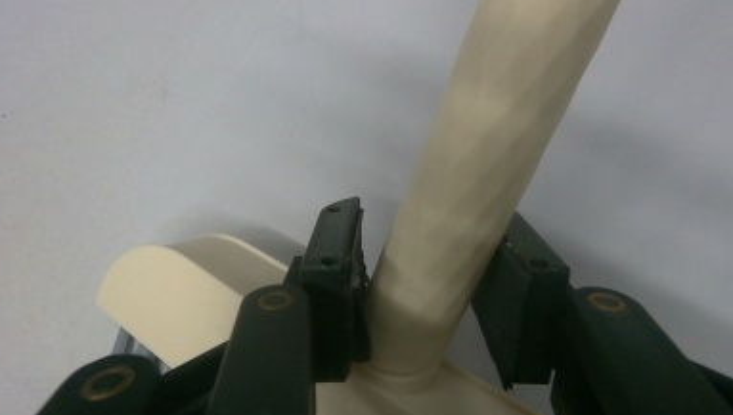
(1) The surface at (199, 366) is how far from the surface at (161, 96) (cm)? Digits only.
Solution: 13.0
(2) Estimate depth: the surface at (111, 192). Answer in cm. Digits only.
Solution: 15.4
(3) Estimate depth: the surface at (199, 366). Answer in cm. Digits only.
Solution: 6.7
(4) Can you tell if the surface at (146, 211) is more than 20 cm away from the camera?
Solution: No.
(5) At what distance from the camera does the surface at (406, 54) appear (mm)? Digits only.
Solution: 154
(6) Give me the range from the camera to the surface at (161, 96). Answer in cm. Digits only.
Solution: 16.3
